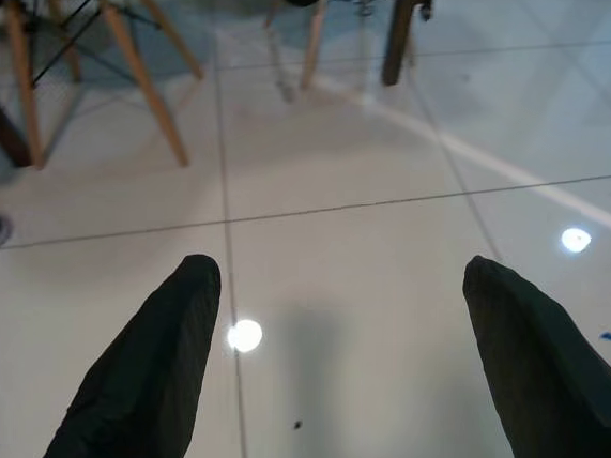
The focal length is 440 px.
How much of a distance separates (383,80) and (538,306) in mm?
1242

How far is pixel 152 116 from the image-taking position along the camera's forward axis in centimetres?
112.6

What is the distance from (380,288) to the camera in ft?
2.834

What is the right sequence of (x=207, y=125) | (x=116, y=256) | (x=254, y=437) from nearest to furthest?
(x=254, y=437), (x=116, y=256), (x=207, y=125)

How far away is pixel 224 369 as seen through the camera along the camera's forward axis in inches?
30.55

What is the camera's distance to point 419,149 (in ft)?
3.530

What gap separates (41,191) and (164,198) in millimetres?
281

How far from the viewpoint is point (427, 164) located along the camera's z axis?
104.7 centimetres

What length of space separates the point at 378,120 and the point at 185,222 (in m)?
0.556

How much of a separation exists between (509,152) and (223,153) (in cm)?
70.9

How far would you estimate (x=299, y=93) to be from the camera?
1.192m

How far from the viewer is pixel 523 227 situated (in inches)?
37.35

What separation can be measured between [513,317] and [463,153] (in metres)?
1.073

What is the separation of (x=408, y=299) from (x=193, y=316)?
81.2 cm

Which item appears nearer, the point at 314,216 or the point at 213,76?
the point at 314,216

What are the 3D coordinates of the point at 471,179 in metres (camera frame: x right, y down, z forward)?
(0.391, -0.117, 1.024)

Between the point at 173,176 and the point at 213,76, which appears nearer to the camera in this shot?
the point at 173,176

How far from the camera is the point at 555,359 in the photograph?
0.227ft

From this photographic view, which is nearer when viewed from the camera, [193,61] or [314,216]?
[314,216]

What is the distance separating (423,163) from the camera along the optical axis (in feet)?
3.444

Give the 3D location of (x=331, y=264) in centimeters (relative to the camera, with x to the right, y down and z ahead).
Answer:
(5.2, 7.3, 89.0)

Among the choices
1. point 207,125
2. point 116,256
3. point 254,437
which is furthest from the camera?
point 207,125

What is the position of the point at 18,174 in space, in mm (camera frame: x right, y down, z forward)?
(-663, -125, 1011)
